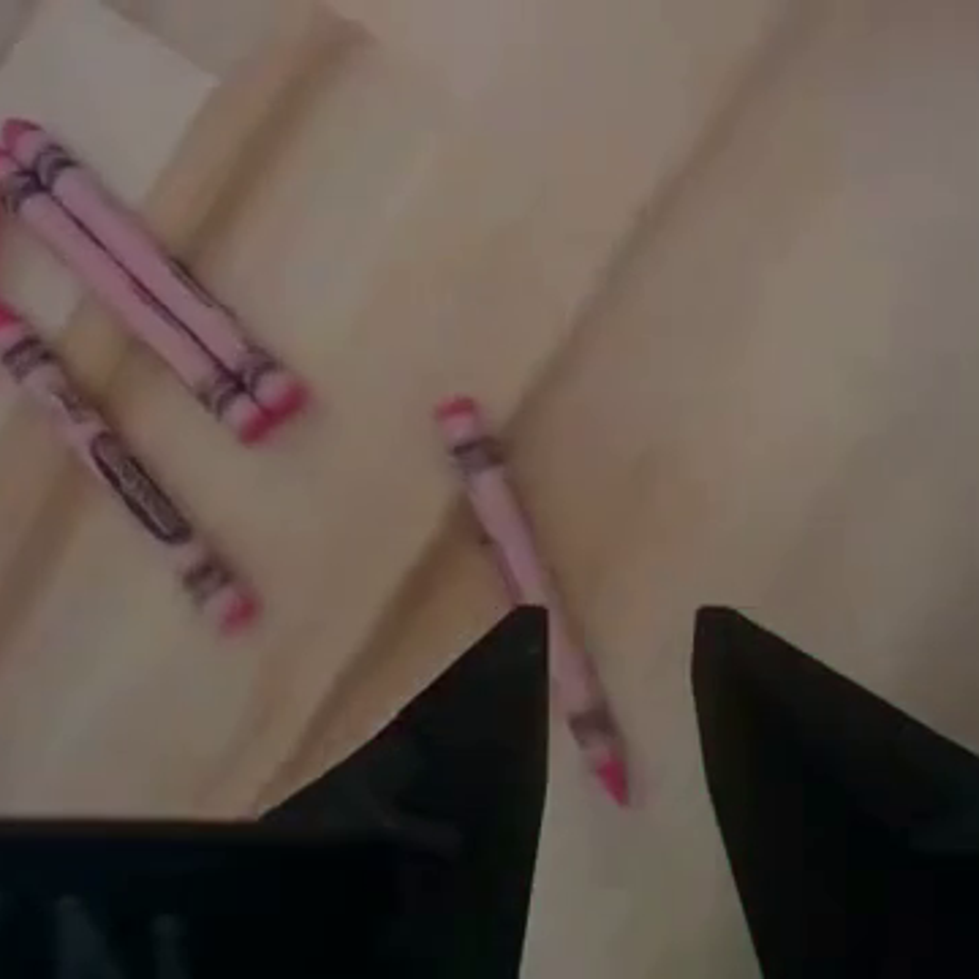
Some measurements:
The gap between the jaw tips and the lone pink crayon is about 77 millimetres.
